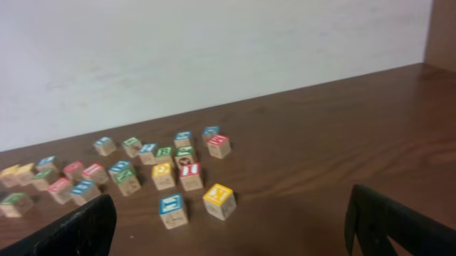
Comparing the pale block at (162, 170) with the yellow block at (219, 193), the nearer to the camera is the yellow block.
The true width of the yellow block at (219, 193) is 28 mm.
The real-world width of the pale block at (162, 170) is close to 34 mm.
